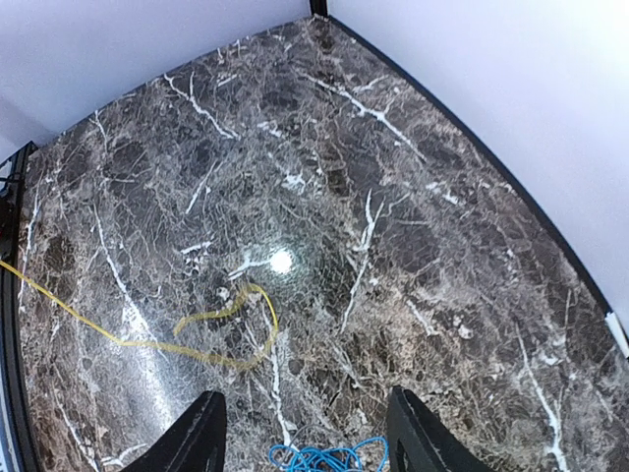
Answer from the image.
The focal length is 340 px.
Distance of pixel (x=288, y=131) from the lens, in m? 0.454 meters from the camera.
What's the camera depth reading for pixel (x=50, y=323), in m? Roughly 0.359 meters from the viewpoint.
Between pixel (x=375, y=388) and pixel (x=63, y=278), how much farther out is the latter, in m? Pixel (x=63, y=278) is farther by 0.097 meters.
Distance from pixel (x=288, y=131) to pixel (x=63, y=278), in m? Estimated: 0.384 meters.
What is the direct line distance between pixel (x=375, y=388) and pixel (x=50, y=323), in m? The distance is about 0.421 meters.
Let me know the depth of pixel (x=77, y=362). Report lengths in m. The depth is 0.331 meters.
